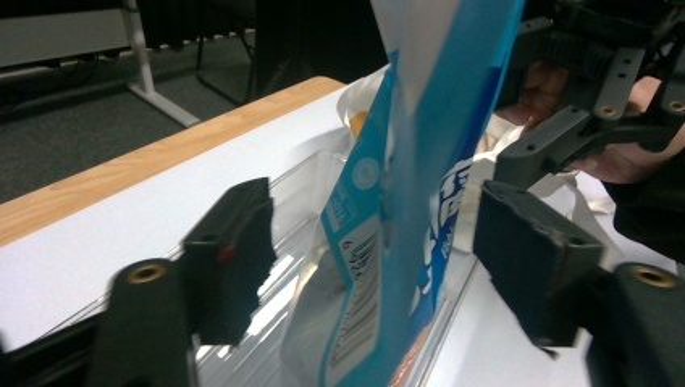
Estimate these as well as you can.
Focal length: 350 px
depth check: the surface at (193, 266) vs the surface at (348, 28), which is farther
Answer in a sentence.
The surface at (348, 28) is more distant.
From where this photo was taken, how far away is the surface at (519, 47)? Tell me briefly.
0.18 meters or so.
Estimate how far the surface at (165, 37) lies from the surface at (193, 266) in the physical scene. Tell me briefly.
Somewhere around 2.49 meters.
